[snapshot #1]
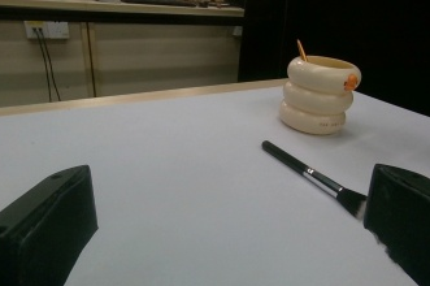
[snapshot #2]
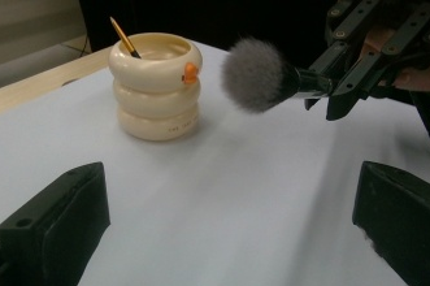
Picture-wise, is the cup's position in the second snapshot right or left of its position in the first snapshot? left
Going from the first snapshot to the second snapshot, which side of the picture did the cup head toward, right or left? left
